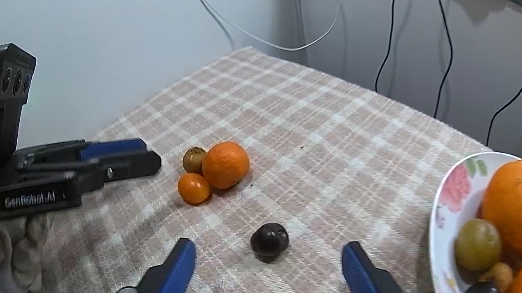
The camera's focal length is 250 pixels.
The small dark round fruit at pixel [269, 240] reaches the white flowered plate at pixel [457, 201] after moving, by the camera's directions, 12.9cm to the right, 2.2cm up and 1.6cm back.
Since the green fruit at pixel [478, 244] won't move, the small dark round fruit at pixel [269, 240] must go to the right in the image to meet it.
